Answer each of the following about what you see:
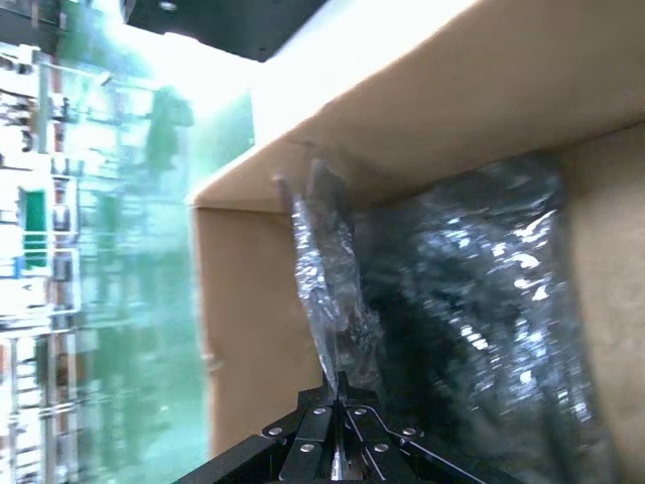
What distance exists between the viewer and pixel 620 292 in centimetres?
21.3

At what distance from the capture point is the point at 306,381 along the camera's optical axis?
0.296m

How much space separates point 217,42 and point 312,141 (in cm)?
32.7

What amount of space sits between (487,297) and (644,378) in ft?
0.284

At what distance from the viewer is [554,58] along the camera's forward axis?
0.467 ft

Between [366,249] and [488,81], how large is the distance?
194 millimetres

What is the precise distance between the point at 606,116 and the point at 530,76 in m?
0.075

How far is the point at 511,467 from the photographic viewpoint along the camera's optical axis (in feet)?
0.784

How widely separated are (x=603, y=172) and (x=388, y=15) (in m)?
0.226

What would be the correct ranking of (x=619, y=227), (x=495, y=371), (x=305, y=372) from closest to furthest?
(x=619, y=227), (x=495, y=371), (x=305, y=372)

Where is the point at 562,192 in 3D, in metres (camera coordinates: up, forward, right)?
(0.028, 0.227, 0.141)

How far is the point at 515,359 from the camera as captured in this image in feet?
0.786

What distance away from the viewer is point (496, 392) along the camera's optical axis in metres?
0.247

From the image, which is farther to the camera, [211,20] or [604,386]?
[211,20]

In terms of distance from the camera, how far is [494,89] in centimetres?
15.8

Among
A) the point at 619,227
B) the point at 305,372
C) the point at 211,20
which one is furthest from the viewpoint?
the point at 211,20

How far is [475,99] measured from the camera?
0.165m

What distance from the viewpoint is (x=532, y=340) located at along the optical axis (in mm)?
234

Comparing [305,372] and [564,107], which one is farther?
[305,372]

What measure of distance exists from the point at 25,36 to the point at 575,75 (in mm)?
7449

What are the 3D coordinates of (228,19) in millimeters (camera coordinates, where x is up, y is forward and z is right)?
(231, 412, -96)

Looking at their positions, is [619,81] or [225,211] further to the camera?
[225,211]

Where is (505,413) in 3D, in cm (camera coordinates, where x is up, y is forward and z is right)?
(-10.7, 24.2, 11.5)
